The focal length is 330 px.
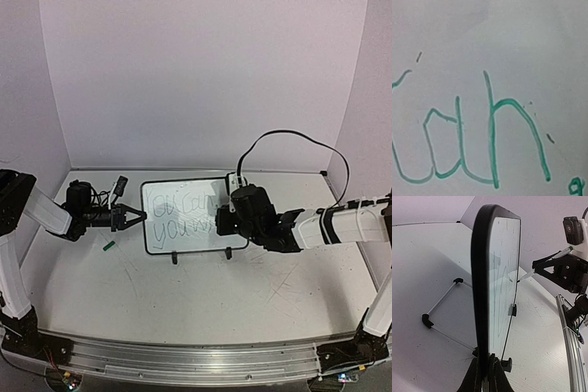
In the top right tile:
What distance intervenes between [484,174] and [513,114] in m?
0.032

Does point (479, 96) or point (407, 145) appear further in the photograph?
point (407, 145)

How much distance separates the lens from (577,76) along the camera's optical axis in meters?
0.102

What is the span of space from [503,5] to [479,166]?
0.066 metres

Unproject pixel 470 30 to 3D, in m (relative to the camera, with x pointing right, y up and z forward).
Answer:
(-0.007, 0.024, 0.117)

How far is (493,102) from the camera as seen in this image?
4.81 inches

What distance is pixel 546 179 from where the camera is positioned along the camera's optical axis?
0.121 meters

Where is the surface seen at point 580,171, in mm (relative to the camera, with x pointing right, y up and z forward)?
(32, -26, 113)

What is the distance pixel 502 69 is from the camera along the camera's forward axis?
116 millimetres

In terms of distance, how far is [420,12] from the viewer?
0.414ft

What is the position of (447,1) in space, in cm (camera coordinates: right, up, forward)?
(-1.6, 3.5, 11.8)

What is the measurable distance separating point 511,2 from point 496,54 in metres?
0.019

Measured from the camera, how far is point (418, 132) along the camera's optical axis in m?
0.148

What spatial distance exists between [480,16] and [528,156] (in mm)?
54

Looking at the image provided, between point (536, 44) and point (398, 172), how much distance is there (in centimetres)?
10.4

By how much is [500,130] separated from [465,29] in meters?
0.039

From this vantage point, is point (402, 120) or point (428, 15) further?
point (402, 120)

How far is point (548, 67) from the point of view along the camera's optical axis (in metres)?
0.107

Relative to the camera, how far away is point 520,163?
12.5 cm

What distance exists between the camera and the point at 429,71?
13.3cm
